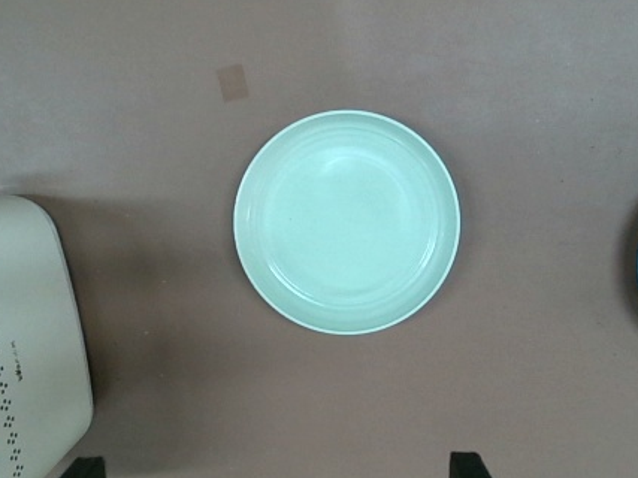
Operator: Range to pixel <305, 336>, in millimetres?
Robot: 554mm
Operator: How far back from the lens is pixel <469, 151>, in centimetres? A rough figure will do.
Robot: 52cm
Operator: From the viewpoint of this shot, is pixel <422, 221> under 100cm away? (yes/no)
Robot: yes
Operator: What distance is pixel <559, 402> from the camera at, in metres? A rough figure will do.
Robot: 0.55m
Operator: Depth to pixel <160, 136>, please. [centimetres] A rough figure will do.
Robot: 53cm
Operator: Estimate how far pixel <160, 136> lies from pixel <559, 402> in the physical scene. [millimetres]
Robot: 453mm
